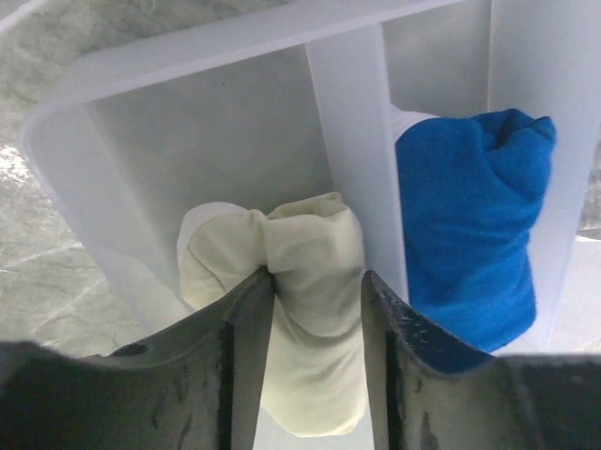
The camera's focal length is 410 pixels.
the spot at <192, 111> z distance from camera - 14 cm
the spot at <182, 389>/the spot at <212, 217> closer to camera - the spot at <182, 389>
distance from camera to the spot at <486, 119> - 14 cm
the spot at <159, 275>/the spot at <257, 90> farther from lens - the spot at <159, 275>
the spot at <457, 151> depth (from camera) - 12 cm
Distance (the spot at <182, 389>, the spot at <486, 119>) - 13 cm
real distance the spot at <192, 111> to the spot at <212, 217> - 4 cm
